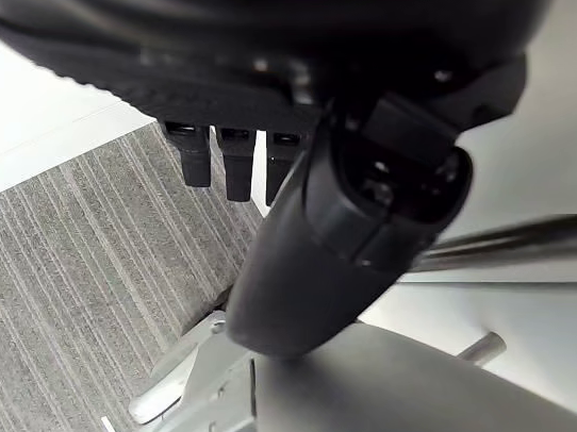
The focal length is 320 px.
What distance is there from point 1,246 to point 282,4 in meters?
0.755

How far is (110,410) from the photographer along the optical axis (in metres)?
0.563

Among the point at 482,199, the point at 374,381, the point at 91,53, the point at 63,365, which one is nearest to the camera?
the point at 91,53

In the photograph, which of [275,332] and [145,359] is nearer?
[275,332]

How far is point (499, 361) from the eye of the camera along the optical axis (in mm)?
146

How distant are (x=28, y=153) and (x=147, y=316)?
34.7 cm

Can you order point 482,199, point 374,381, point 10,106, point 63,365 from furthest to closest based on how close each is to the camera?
point 63,365
point 10,106
point 482,199
point 374,381

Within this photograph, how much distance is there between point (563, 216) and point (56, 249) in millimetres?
716

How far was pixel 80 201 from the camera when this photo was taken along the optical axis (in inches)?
24.18

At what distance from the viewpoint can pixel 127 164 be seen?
63.7cm

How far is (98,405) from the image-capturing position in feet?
1.845

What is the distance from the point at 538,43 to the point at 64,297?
71.2 cm

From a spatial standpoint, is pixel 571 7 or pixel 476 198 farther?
pixel 476 198

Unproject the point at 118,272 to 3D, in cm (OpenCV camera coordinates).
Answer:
(-31.6, 10.6, 60.1)

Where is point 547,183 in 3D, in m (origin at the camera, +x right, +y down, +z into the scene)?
(0.071, -0.009, 0.087)

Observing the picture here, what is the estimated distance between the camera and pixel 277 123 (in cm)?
6.8

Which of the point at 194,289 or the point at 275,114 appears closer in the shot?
the point at 275,114

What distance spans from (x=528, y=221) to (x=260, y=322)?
0.287ft

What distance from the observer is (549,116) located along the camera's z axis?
78mm

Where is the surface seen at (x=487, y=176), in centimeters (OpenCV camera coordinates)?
(6.5, -1.3, 10.5)

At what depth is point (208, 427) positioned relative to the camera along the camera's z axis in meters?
0.075

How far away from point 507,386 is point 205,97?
0.086m

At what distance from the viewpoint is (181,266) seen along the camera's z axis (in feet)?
2.019
